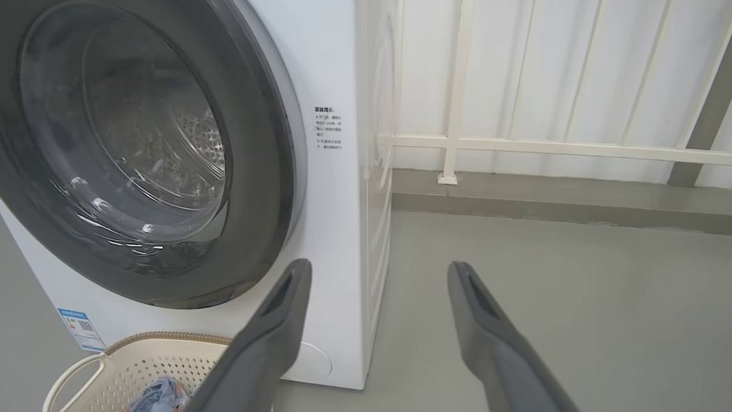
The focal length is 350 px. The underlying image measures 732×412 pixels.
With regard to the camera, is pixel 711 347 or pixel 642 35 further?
pixel 642 35

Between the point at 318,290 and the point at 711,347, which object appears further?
the point at 711,347

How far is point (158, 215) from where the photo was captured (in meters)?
0.504

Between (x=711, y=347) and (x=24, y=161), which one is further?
(x=711, y=347)

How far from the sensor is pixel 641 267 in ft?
2.870

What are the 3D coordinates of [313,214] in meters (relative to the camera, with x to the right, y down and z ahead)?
(-0.064, 0.010, 0.425)

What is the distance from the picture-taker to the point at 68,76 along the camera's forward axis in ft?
1.428

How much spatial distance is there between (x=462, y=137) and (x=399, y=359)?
2.630 ft

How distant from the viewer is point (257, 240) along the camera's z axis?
39.9cm

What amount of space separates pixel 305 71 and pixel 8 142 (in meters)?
0.420

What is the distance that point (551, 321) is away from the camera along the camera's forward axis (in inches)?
28.36

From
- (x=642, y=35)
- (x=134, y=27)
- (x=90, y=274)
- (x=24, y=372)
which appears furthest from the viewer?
(x=642, y=35)

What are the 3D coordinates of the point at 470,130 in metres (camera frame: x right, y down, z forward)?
(0.361, -0.258, 1.189)

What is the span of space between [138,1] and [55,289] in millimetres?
546

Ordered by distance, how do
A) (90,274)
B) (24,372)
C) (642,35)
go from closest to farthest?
1. (90,274)
2. (24,372)
3. (642,35)

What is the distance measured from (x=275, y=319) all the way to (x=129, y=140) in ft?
1.699

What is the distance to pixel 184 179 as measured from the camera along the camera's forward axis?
0.484 meters

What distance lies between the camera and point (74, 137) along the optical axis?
46.8 centimetres

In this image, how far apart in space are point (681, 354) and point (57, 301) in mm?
1167

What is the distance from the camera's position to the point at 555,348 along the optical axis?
65.7 centimetres

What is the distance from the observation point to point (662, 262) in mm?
889

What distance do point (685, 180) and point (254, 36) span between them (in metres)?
1.386

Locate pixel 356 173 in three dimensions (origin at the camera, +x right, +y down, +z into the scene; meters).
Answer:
(-0.010, -0.037, 0.394)
